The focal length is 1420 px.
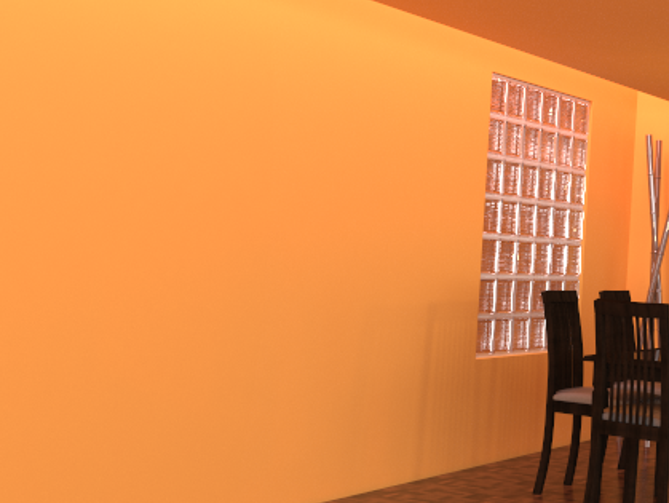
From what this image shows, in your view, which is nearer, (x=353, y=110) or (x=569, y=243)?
(x=353, y=110)

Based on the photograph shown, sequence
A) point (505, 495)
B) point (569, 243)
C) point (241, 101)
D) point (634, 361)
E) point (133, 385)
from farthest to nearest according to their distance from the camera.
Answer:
point (569, 243)
point (505, 495)
point (634, 361)
point (241, 101)
point (133, 385)

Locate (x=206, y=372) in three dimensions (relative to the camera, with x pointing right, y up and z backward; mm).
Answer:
(-399, -385, -4588)

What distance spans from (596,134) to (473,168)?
1301 mm

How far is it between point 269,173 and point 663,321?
1.42 metres

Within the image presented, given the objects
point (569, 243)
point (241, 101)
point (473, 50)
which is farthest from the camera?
point (569, 243)

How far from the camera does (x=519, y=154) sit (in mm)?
6368

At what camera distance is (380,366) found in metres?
5.45

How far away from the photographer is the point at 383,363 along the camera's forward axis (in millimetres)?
5472

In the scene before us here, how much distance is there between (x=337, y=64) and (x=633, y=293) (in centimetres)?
297

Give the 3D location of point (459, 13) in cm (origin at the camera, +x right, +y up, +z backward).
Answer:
(41, 78, -461)

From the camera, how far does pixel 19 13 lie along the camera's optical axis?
12.7ft

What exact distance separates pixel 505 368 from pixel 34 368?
284 centimetres

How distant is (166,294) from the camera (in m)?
4.41

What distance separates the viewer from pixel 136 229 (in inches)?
169

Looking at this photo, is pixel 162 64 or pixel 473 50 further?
pixel 473 50

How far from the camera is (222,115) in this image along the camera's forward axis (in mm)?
4583

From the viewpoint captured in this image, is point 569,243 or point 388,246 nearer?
point 388,246

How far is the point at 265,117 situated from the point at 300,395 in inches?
39.0

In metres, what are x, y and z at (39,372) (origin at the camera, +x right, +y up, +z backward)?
(-0.80, -0.33, -4.00)

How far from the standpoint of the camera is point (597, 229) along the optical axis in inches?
280

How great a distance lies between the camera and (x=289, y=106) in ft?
16.0

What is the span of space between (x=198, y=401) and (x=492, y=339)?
2.01m
